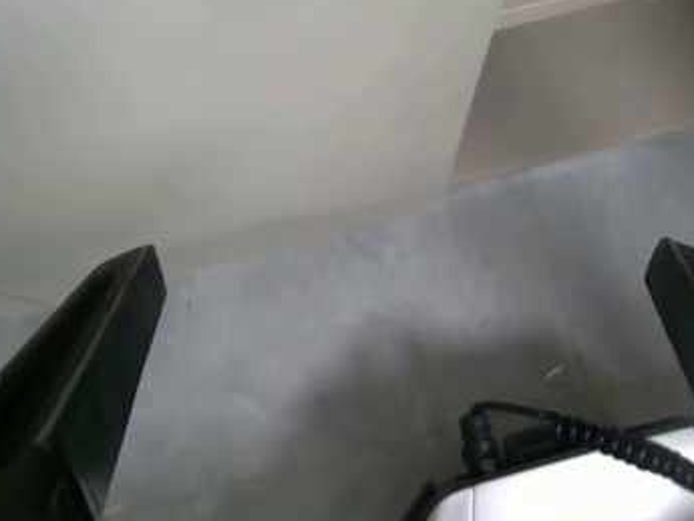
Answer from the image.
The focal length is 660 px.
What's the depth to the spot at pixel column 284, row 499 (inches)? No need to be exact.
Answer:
28 inches.
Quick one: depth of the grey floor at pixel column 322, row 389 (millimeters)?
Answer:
726 millimeters.
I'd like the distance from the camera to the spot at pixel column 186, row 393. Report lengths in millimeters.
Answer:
730 millimeters.
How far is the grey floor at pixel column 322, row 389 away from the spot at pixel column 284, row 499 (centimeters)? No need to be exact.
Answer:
13 centimeters.
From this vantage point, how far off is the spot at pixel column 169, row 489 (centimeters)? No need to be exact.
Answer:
71 centimeters.
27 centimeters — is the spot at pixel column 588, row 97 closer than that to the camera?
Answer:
No.
